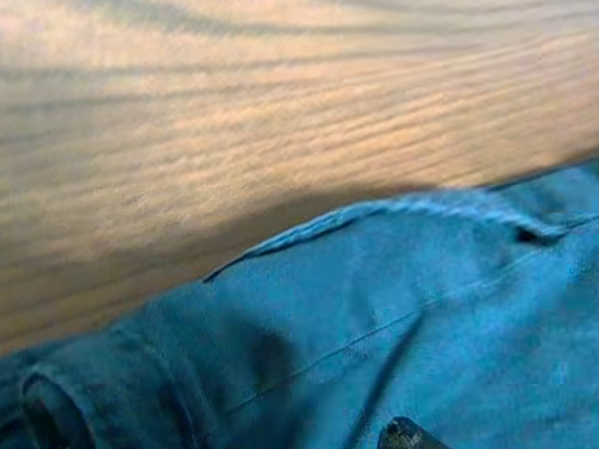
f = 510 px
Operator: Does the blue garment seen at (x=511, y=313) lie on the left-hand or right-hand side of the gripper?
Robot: Right.
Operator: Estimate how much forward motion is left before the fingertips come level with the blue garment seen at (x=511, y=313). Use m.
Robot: 0.064 m.
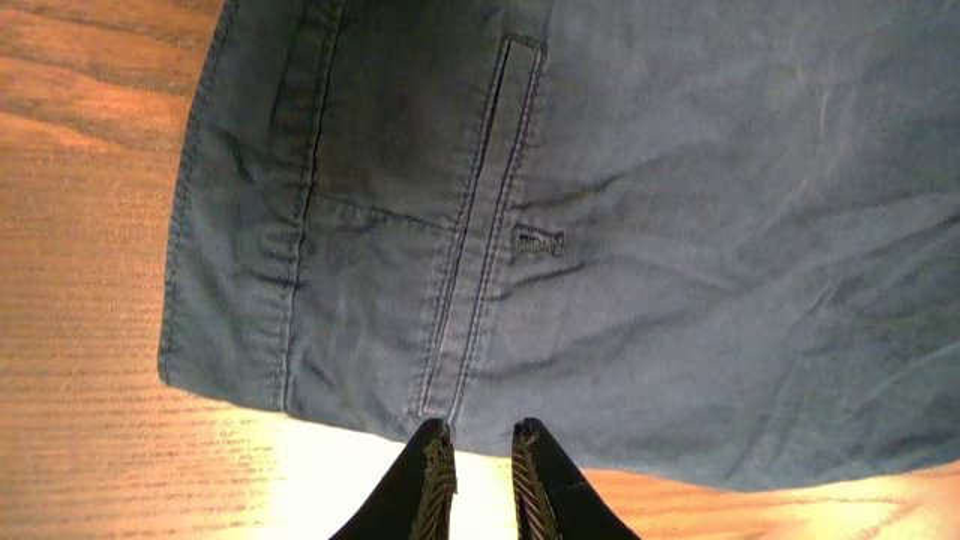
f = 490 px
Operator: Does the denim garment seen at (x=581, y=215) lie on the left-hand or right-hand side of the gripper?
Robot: Right.
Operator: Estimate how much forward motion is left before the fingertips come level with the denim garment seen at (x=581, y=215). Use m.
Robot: 0.108 m.
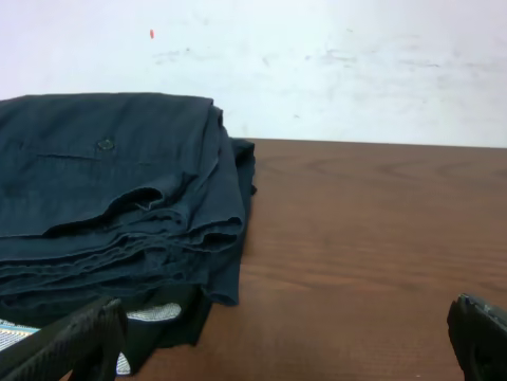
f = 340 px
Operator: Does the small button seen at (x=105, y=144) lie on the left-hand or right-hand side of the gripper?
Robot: Left.
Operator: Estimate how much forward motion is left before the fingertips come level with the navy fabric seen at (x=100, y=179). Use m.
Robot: 0.204 m.
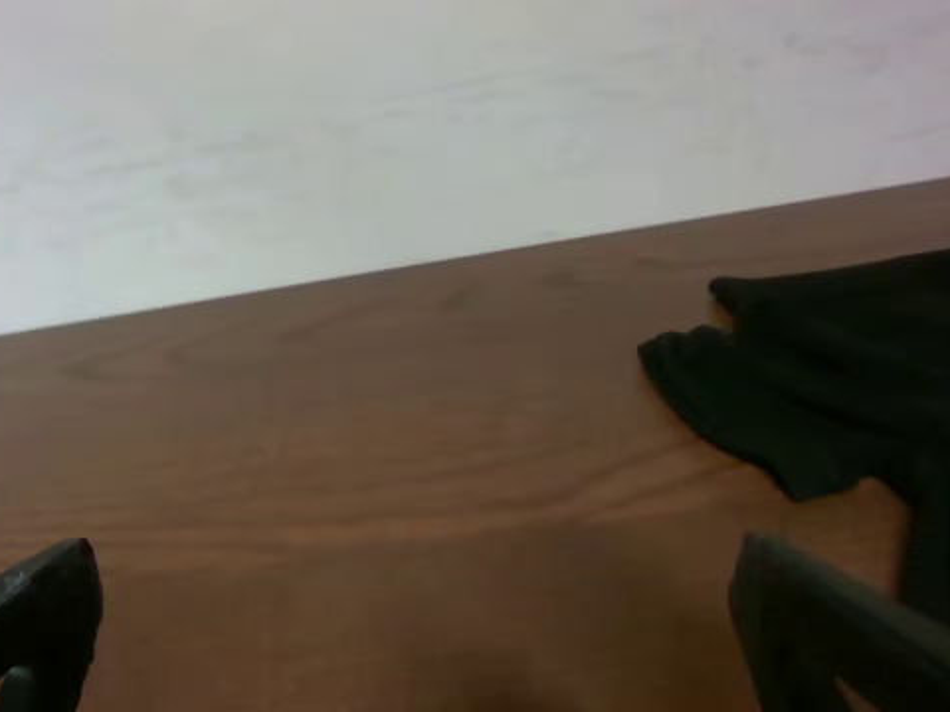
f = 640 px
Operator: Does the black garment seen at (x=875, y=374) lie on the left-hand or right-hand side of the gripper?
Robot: Right.
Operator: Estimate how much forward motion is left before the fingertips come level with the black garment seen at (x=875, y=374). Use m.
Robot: 0.219 m.
